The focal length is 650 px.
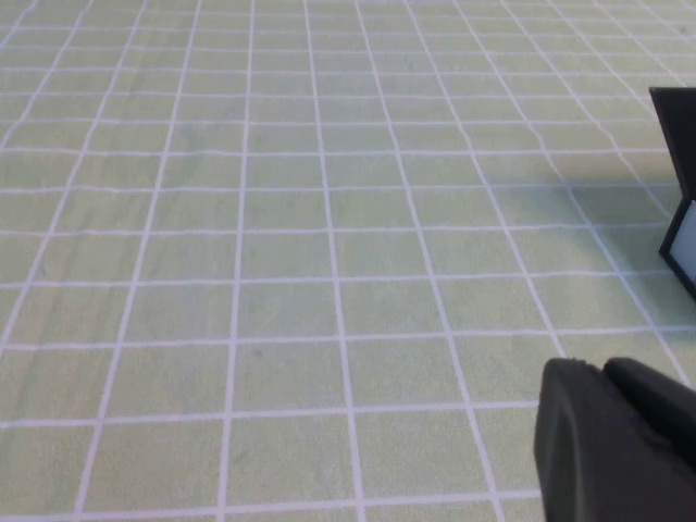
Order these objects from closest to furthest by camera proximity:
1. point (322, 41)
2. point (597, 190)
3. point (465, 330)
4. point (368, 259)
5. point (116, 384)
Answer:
point (116, 384)
point (465, 330)
point (368, 259)
point (597, 190)
point (322, 41)

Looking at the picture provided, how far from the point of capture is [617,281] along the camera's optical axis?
328 mm

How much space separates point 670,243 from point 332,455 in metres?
0.209

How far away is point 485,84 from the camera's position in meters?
0.498

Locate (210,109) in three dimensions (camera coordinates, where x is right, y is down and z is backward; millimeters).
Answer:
(-92, -112, -454)

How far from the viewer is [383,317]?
30.4cm

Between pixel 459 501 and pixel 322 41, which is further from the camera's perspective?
pixel 322 41

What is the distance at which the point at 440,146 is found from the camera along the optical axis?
1.397 feet

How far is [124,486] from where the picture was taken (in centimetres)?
23.5

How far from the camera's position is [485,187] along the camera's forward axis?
39.0 centimetres

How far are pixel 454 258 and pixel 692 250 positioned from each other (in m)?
0.113

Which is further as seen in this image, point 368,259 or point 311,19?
point 311,19

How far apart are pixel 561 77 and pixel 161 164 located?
31.1 cm

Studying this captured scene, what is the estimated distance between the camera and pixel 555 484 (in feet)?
0.344

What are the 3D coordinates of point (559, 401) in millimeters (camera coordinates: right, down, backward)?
(34, 20, -103)

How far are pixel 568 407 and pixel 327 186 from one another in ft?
0.989

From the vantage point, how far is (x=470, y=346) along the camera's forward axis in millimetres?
291

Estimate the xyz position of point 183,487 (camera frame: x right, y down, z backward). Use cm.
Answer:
(-5.7, 7.7, -23.5)

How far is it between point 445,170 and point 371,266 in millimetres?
106

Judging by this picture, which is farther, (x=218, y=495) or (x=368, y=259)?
(x=368, y=259)

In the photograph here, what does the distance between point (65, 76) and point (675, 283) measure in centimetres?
42.7

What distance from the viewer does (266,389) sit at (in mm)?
270

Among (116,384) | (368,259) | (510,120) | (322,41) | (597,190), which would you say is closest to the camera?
(116,384)
